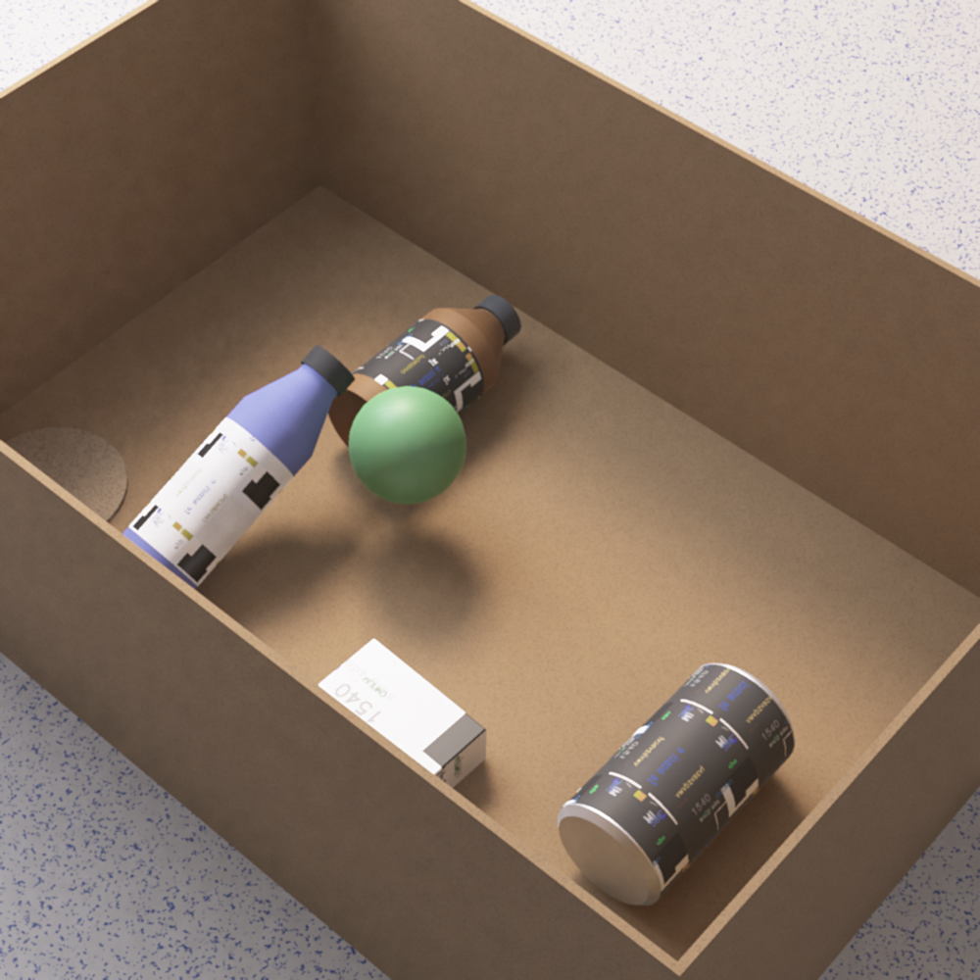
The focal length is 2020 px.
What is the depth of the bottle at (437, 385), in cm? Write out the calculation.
Real size ≈ 5.8 cm
Opposite edges: (398, 337), (459, 413)
Size in pixels = sqrt((459 - 398)^2 + (413 - 337)^2) = 97 px
Depth = focal length * real size / size in pixels = 2020 * 5.8 / 97 = 120.8 cm
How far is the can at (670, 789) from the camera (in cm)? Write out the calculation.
Real size ≈ 13.4 cm
Opposite edges: (587, 877), (767, 687)
Size in pixels = sqrt((767 - 587)^2 + (877 - 687)^2) = 262 px
Depth = focal length * real size / size in pixels = 2020 * 13.4 / 262 = 103.3 cm
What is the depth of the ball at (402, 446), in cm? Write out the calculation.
Real size ≈ 6.6 cm
Opposite edges: (355, 471), (460, 418)
Size in pixels = sqrt((460 - 355)^2 + (471 - 418)^2) = 118 px
Depth = focal length * real size / size in pixels = 2020 * 6.6 / 118 = 113.0 cm
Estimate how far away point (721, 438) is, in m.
1.23
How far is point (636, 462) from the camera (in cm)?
122.1
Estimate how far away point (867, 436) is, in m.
1.14
